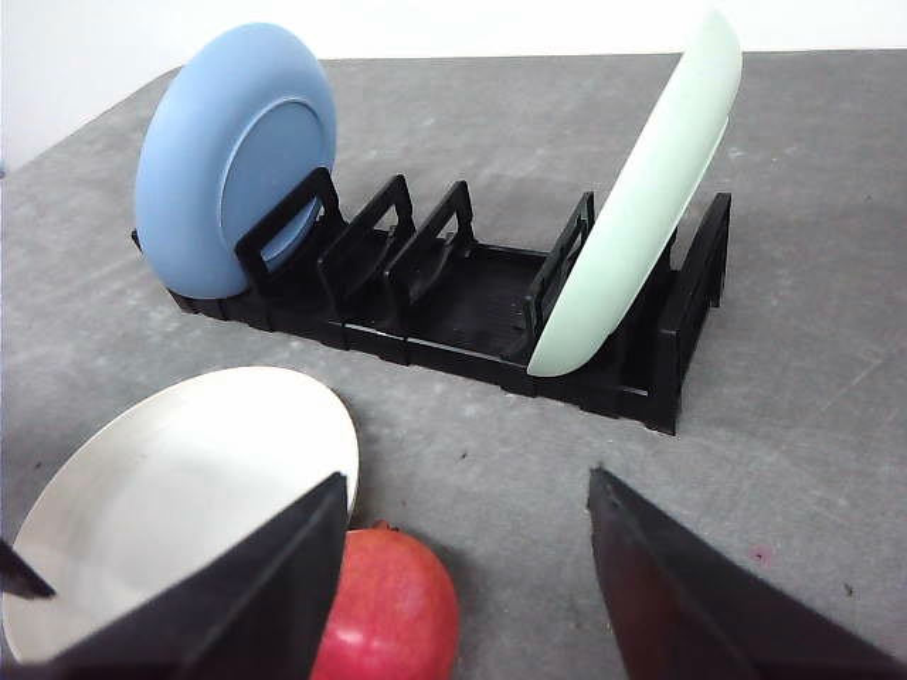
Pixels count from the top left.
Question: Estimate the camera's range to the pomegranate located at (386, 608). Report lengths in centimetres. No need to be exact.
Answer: About 25 centimetres from the camera.

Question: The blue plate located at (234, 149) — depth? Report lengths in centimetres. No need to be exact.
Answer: I'd estimate 39 centimetres.

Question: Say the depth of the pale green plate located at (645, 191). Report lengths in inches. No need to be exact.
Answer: I'd estimate 10 inches.

